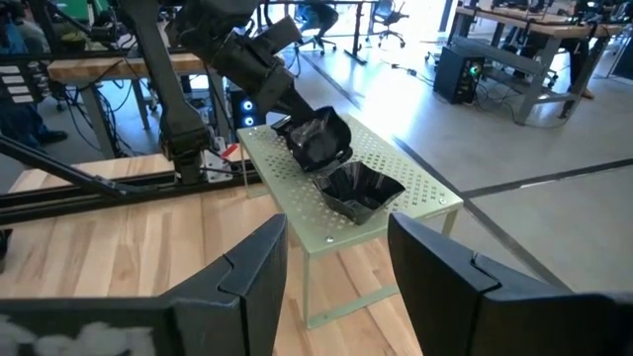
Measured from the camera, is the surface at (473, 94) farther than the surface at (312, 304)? yes
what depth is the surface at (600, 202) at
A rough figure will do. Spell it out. two hundred nine centimetres
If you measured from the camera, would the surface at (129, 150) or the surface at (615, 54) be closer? the surface at (129, 150)
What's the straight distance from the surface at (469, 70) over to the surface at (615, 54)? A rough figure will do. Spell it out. two hundred seventy-seven centimetres
